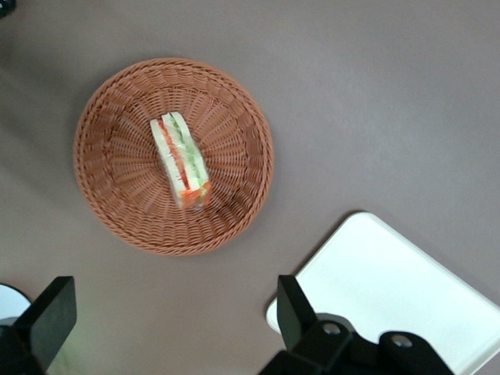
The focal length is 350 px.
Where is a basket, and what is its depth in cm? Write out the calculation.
Pixel: (118, 166)
Endpoints: (74, 156), (272, 156)
Size in the image = 272 − 74 = 198 px
Real size ≈ 29.0 cm
Depth = focal length × real size ÷ size in the image = 350 × 29.0 ÷ 198 = 51.3 cm
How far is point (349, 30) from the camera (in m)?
0.508
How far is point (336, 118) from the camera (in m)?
0.537
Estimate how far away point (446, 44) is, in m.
0.509
